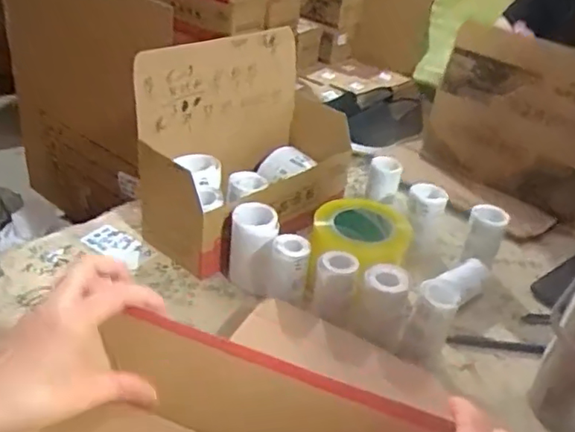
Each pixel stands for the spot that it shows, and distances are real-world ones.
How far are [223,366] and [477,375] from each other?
391mm

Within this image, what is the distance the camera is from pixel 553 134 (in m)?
0.931

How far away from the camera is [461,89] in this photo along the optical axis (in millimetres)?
955

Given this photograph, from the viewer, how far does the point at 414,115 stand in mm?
1210

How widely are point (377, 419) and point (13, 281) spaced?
1.737 feet

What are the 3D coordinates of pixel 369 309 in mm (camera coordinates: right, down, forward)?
(92, 106, 656)

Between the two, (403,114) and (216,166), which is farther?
(403,114)

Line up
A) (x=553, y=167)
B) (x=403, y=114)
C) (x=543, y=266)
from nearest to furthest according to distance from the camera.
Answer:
(x=543, y=266) → (x=553, y=167) → (x=403, y=114)

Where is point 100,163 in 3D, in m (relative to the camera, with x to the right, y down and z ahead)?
(-0.480, -0.135, 1.490)

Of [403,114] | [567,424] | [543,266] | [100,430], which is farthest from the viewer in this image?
[403,114]

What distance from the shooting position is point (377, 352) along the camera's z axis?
0.617 meters

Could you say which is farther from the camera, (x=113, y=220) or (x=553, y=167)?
(x=553, y=167)

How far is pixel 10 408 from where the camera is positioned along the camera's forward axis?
0.362m

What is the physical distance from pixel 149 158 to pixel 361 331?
0.344m

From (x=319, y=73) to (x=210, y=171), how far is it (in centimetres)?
88.1

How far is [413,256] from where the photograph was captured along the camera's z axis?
2.683 ft

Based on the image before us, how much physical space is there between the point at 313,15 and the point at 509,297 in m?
1.120

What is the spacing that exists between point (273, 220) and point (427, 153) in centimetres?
45.9

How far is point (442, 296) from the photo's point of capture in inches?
24.27

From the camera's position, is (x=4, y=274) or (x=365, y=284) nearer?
(x=365, y=284)

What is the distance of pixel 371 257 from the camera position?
0.694m

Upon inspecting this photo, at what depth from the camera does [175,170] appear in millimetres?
712

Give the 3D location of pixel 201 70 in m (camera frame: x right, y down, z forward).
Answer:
(-0.106, -0.179, 0.712)
